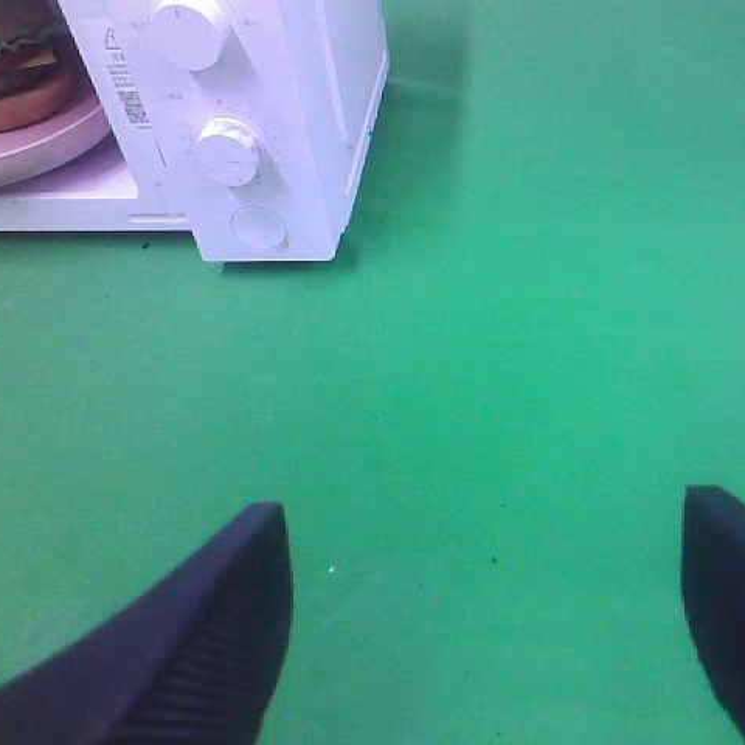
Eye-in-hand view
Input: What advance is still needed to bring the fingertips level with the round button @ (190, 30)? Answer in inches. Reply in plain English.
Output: 13.0 inches forward.
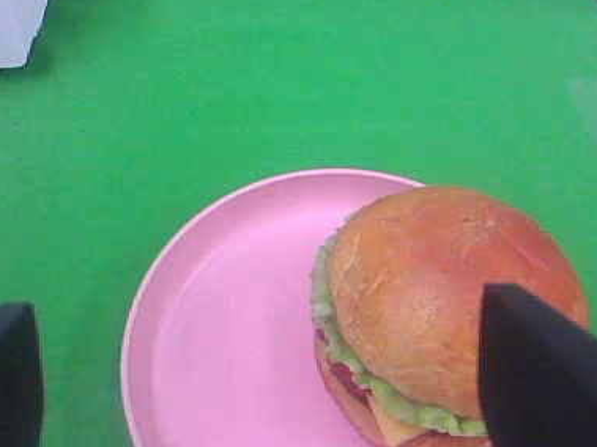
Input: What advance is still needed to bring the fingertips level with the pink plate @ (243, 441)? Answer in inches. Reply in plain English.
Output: 7.5 inches forward.
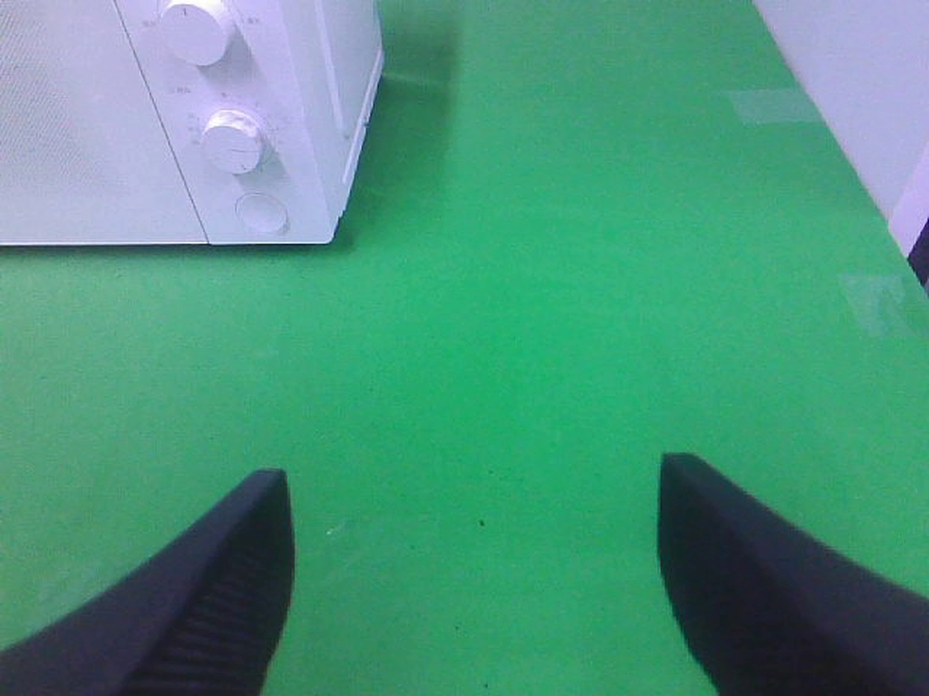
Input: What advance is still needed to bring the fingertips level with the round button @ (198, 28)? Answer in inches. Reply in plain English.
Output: 13.0 inches forward.
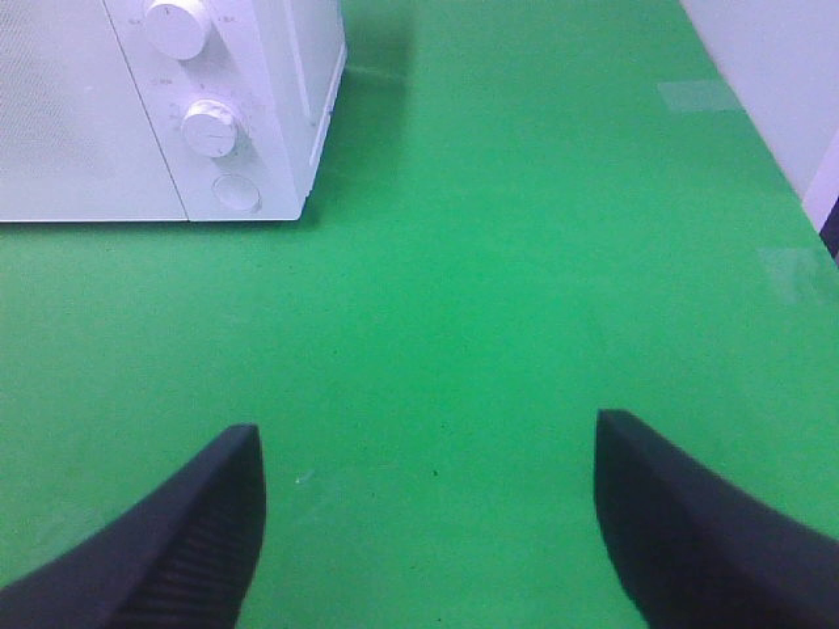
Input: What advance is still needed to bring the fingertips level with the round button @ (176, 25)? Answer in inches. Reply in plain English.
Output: 13.0 inches forward.
